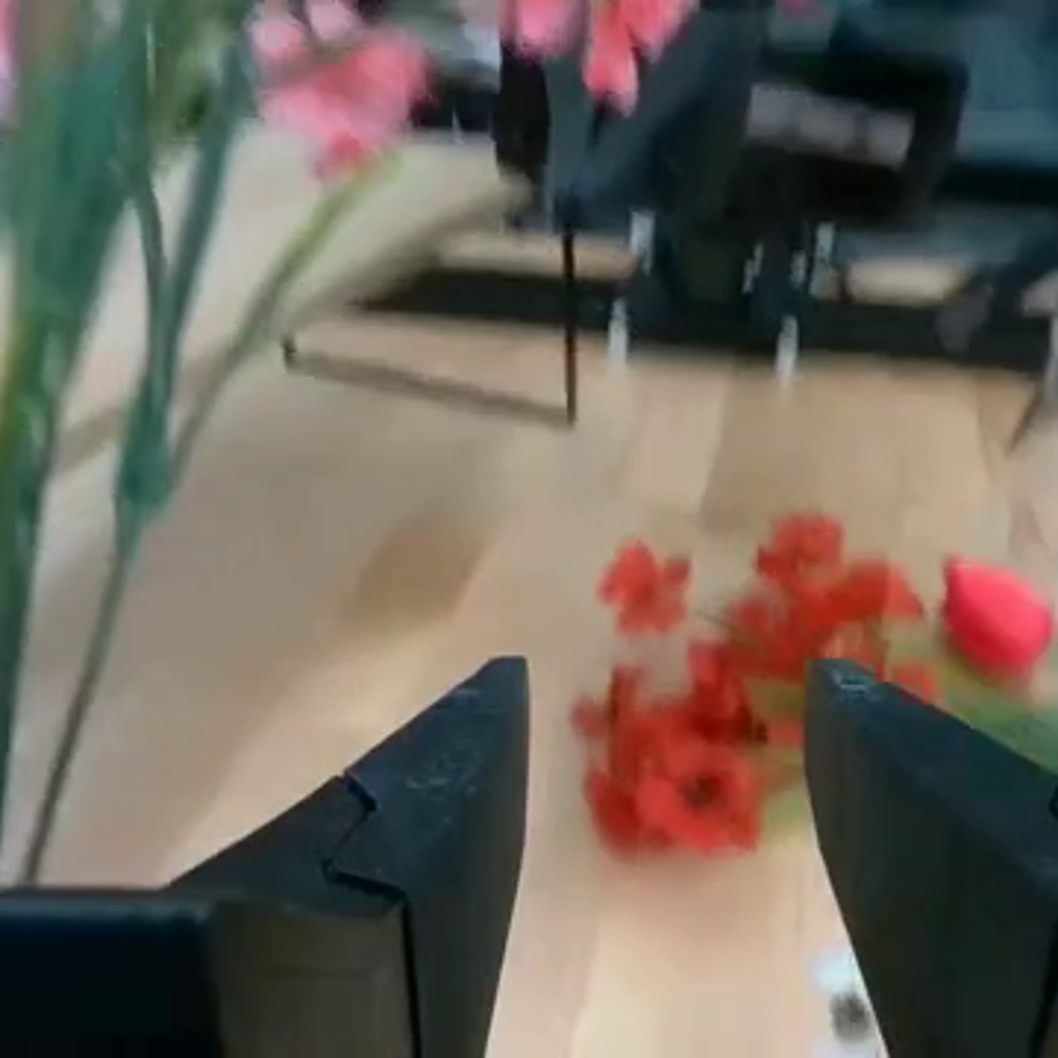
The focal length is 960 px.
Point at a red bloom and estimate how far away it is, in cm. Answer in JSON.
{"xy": [642, 589], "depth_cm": 36.9}
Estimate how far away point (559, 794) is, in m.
0.33
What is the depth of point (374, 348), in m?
0.63
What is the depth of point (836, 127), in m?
0.28
